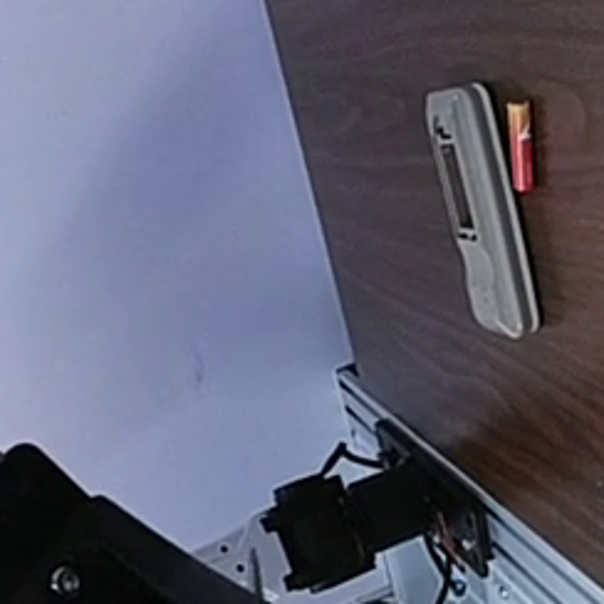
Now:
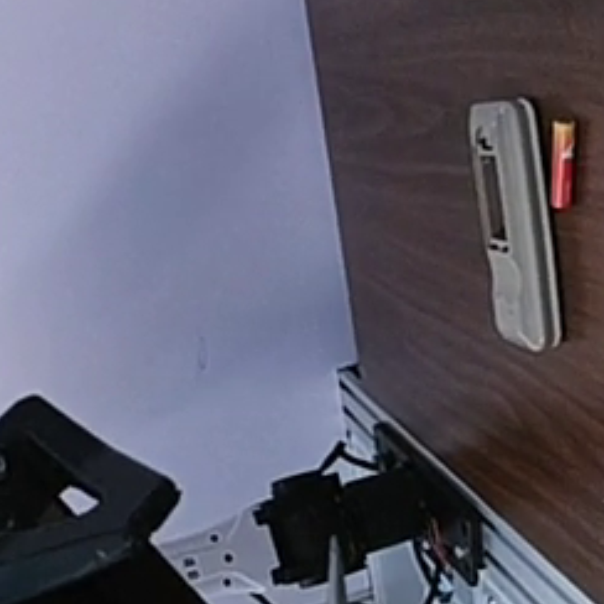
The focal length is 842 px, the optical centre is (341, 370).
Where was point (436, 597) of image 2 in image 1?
[451, 590]
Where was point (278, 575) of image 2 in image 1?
[290, 581]
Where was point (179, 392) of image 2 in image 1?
[178, 406]
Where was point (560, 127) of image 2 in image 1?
[514, 108]
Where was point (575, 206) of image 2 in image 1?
[538, 187]
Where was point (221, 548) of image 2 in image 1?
[232, 558]
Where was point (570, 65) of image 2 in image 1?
[518, 44]
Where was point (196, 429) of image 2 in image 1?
[199, 442]
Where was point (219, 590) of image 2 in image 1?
hidden
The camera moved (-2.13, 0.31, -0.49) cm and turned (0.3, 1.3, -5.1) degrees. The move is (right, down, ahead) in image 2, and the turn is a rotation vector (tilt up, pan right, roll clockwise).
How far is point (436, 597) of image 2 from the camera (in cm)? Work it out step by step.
In image 1: (451, 590)
Lens distortion: too large to triangulate
Depth: about 73.4 cm
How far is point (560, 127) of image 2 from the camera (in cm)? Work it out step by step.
In image 1: (514, 108)
Lens distortion: too large to triangulate
Depth: about 37.3 cm
